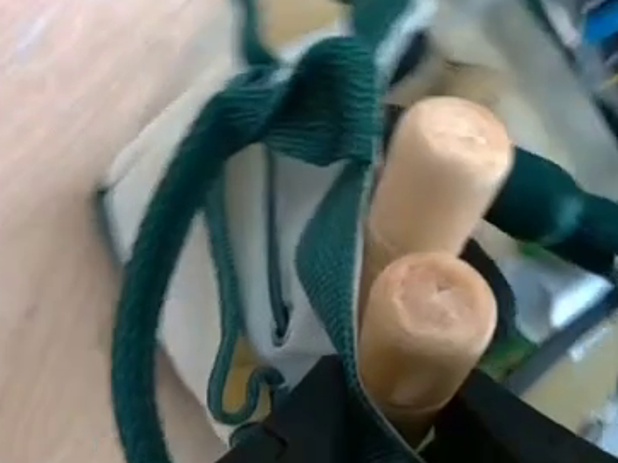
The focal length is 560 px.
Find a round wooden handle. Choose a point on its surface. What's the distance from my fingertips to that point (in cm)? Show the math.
Where the fingertips would meet: at (387, 379), depth ≈ 10.9 cm
Round wooden handle: at (424, 330), depth ≈ 7.5 cm
Forward = object depth - fingertip depth = 7.5 - 10.9 = -3.4 cm
Right of the fingertips ≈ 0.2 cm
Down from the fingertips ≈ -1.2 cm
Total distance = √(forward² + right² + down²) = √((-3.4)² + 0.2² + (-1.2)²) = 3.6 cm
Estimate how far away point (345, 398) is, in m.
0.088
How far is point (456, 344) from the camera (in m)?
0.075
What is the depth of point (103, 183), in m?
0.222
